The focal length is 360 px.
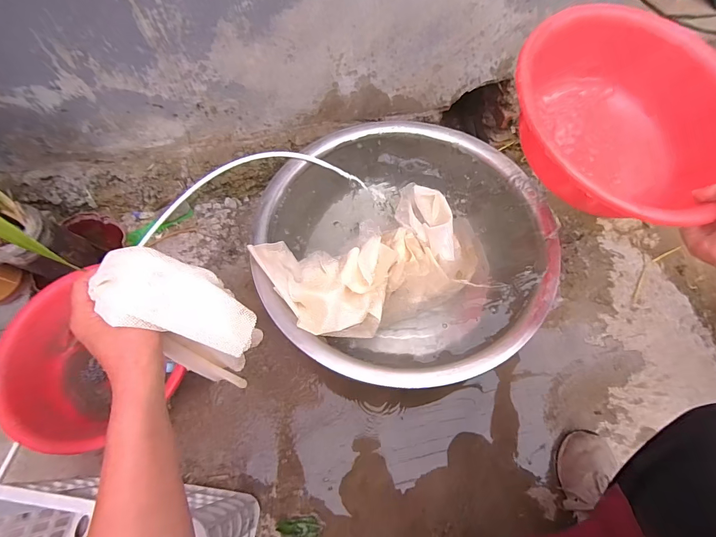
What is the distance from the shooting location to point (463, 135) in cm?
81.2

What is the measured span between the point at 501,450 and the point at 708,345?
0.546 meters

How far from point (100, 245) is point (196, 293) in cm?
72.7

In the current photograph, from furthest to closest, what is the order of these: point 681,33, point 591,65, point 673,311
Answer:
point 673,311, point 591,65, point 681,33

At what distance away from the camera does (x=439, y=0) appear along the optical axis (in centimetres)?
75.8

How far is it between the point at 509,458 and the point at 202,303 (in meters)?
0.643

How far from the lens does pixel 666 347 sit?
0.783 m

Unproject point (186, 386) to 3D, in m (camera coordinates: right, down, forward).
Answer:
(-0.359, 0.248, 0.760)

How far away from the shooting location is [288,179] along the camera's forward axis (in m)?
0.769

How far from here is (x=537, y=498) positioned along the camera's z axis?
66.7cm

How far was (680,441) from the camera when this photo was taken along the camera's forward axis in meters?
0.294

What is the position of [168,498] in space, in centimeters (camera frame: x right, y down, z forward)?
(-17.4, 21.1, 33.3)

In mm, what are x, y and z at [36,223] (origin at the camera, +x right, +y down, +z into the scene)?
(-637, -90, 723)

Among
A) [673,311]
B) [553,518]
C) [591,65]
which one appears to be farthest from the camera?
[673,311]

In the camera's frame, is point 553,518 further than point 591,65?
Yes

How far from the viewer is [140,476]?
0.319m

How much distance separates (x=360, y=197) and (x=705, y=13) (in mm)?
1800

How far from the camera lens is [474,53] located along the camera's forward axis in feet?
2.922

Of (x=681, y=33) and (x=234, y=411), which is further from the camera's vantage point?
(x=234, y=411)

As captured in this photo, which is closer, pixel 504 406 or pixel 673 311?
pixel 504 406

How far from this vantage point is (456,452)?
69.1 cm

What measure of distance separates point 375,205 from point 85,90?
65.1 cm

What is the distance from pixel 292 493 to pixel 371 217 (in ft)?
1.820
